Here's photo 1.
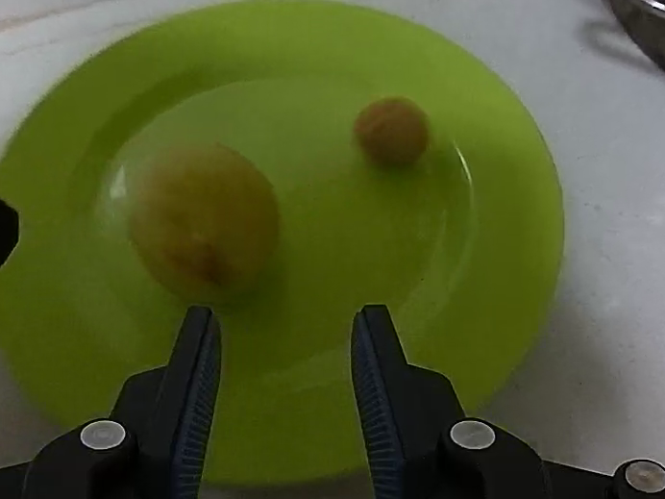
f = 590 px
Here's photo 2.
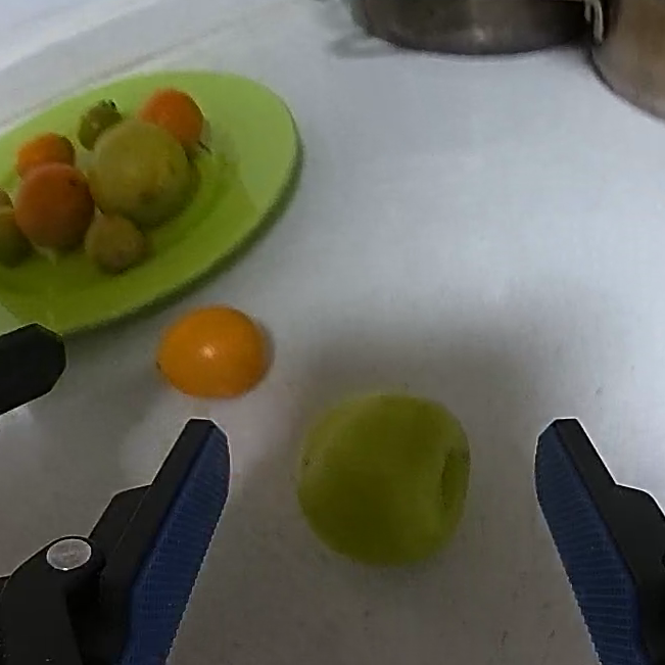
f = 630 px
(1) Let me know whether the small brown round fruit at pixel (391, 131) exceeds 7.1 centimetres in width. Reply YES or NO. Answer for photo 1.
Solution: NO
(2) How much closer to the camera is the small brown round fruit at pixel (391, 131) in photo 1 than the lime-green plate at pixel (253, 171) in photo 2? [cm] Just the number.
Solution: 7.9
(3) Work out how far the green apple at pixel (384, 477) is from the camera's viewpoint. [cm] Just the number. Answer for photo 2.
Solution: 14.8
